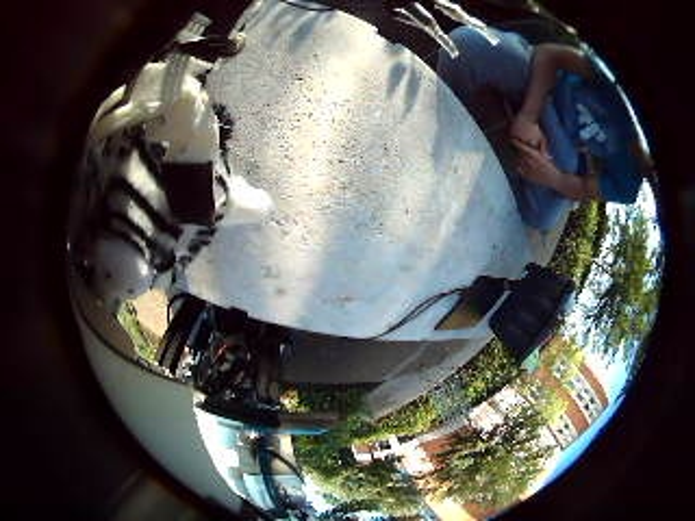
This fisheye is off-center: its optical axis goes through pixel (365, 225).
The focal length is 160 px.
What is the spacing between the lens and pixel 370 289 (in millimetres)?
334

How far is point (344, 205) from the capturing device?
0.246 metres

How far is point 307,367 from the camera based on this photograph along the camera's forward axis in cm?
124.7

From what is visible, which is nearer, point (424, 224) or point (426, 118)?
point (426, 118)

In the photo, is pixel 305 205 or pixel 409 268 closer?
pixel 305 205

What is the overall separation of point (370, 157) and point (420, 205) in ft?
0.414

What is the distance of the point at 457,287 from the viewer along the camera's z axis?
1.417 feet

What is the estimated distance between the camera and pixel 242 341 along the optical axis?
0.384 metres

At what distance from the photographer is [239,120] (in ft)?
0.499

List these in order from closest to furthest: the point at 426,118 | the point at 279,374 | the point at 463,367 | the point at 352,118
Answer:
the point at 352,118 → the point at 426,118 → the point at 279,374 → the point at 463,367

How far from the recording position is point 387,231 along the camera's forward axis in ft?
0.941

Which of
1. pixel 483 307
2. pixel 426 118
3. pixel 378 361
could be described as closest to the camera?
pixel 426 118

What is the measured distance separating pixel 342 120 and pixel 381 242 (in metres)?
0.207

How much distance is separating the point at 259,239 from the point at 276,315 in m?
0.179

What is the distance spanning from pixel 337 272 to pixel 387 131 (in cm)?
25.3

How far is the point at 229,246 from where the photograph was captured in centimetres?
21.5

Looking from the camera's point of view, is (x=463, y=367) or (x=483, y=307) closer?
(x=483, y=307)

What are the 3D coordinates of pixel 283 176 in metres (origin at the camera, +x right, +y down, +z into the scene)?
(-0.110, -0.086, 0.203)

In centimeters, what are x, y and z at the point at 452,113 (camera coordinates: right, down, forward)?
(17.2, -23.9, 23.4)

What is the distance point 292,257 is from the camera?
255 millimetres

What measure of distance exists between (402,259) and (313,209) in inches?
7.76

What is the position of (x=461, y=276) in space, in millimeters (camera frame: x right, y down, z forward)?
(283, 107, 416)

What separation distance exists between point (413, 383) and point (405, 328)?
3.136 meters
